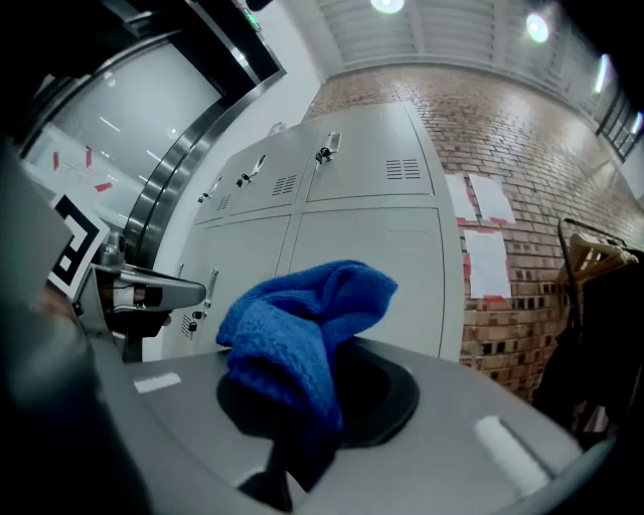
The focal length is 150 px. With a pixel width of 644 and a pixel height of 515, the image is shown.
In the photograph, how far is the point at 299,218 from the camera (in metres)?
0.321

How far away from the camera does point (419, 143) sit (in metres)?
0.275

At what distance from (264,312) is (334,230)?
0.738 ft

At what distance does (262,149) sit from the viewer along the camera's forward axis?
554 mm

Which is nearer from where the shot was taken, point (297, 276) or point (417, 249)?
point (297, 276)

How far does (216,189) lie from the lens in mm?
592

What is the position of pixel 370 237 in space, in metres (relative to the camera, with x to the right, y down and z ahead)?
(0.080, -0.032, 0.247)

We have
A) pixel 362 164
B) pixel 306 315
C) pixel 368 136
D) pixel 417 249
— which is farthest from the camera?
pixel 368 136

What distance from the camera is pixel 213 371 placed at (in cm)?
4.6

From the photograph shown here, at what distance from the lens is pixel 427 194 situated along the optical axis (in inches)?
9.19

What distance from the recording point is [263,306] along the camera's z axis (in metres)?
0.076

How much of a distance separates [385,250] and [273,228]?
248 millimetres

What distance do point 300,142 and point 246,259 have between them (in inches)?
16.82

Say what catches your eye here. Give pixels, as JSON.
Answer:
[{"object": "cloth", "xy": [301, 327]}, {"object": "doors", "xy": [372, 263]}]

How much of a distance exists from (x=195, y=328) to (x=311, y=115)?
1.864m

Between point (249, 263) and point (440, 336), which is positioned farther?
point (249, 263)

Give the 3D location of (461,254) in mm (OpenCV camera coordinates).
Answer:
(208, -3, 183)

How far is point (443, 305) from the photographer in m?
0.174
